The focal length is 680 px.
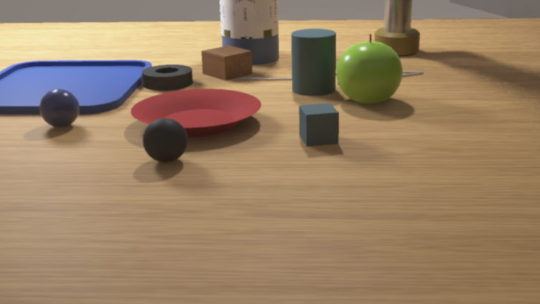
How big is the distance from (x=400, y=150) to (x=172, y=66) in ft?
1.298

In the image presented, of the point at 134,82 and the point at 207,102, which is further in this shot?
the point at 134,82

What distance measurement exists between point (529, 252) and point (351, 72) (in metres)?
0.358

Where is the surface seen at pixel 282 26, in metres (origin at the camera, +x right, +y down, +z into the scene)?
(0.024, -0.241, 1.296)

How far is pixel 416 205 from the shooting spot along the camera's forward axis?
553mm

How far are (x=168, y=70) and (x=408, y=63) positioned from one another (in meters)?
0.354

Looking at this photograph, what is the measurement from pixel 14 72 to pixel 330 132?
0.542 metres

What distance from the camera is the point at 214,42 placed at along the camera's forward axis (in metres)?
1.173

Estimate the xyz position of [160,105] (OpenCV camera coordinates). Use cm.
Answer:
(-12.8, -5.4, 79.0)

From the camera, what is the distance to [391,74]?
0.780m

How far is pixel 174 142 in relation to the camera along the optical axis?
0.634 meters

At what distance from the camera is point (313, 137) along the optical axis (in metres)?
0.684

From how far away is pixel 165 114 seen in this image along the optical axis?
78.0 centimetres

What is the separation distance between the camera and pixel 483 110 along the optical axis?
2.570 feet

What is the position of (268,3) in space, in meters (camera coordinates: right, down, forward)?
(-0.002, -0.217, 0.991)

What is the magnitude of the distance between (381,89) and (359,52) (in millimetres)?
50

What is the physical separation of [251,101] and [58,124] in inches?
8.48

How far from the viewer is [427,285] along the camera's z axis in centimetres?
44.2

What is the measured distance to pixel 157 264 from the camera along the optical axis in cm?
47.7
